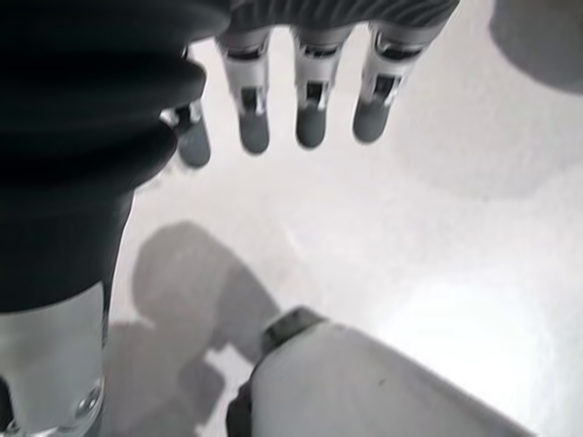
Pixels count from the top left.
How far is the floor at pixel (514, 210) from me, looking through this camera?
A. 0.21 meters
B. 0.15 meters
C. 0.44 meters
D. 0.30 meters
C.
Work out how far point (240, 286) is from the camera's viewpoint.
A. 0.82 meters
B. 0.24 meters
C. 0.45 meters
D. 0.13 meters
C.
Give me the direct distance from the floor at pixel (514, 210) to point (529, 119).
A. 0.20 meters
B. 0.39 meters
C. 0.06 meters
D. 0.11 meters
D.
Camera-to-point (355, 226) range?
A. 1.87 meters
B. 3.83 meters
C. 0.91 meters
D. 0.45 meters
D.
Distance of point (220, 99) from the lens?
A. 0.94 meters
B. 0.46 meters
B.
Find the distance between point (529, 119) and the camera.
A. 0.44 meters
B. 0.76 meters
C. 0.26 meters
A.
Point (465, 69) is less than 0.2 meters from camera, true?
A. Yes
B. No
B.
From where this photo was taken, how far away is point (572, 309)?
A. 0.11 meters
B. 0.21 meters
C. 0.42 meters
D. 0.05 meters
C.
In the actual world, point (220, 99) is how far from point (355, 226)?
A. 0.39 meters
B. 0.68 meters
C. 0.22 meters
C.
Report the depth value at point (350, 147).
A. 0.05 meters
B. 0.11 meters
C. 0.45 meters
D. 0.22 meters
C.
